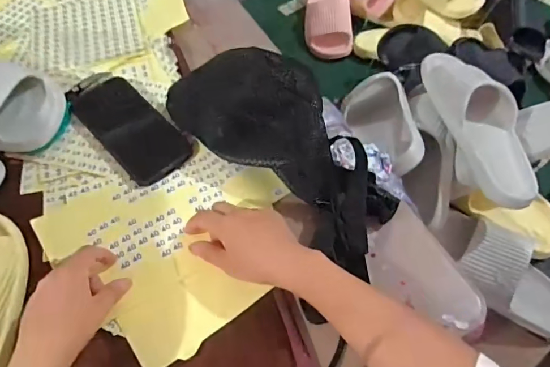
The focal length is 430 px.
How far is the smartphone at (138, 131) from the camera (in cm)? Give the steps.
Edge pixels: (88, 78), (172, 172)
Actual size across the line of sight ≈ 15.7 cm
Size in the image = √((172 − 88)² + (172 − 78)²) = 126 px
Distance = focal length × actual size / size in the image = 430 × 15.7 / 126 = 53.6 cm
